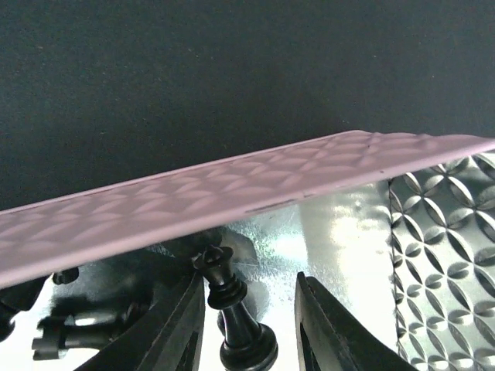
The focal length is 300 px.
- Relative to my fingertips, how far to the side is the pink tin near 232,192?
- Left by 0.3 centimeters.
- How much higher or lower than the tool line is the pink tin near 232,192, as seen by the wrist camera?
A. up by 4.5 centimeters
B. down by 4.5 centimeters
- A
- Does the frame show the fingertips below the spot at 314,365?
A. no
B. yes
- A
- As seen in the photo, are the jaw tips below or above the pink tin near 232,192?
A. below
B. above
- A
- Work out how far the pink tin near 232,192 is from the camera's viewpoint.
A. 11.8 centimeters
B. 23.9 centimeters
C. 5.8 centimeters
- C
